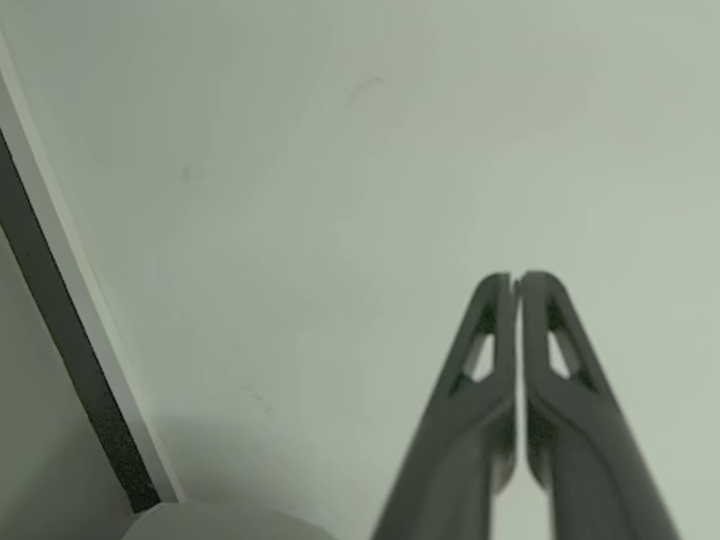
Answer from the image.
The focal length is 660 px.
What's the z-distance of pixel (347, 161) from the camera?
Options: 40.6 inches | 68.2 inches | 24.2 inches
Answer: 24.2 inches
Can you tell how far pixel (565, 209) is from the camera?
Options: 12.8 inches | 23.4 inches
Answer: 23.4 inches
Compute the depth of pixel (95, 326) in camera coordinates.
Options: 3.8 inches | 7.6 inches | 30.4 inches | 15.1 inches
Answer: 30.4 inches
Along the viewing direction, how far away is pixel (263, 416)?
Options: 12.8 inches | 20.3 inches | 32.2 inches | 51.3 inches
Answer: 32.2 inches
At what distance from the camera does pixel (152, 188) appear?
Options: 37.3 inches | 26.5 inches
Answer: 26.5 inches
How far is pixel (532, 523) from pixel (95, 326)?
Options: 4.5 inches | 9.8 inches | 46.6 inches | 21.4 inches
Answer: 21.4 inches
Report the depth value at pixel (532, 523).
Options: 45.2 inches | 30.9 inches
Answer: 30.9 inches
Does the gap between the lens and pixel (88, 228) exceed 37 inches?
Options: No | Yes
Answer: No
